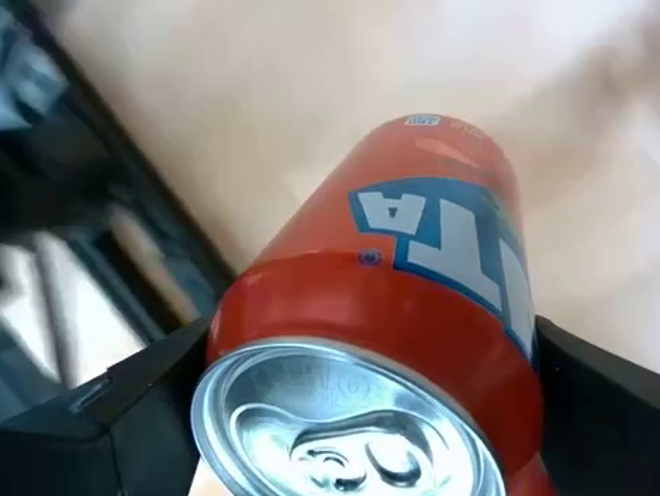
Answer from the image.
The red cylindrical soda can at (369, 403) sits 38 mm from the gripper's fingertips.
